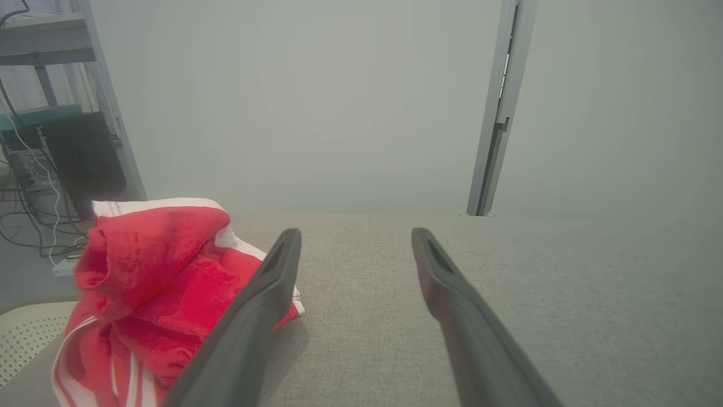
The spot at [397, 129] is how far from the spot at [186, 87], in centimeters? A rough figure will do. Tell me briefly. The distance separating the spot at [186, 87] and the spot at [397, 129] is roughly 53 centimeters.
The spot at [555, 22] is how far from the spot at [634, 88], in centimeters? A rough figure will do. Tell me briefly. The distance separating the spot at [634, 88] and the spot at [555, 22] is roughly 25 centimeters.
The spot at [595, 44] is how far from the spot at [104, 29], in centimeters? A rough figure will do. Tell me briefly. The distance separating the spot at [104, 29] and the spot at [595, 44] is roughly 113 centimeters.
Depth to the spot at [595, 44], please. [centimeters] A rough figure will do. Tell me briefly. The spot at [595, 44] sits 59 centimeters from the camera.
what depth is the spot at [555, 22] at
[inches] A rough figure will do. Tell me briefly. The spot at [555, 22] lies at roughly 23 inches from the camera.
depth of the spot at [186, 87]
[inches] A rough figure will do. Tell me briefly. From where the picture was taken, the spot at [186, 87] is about 26 inches away.
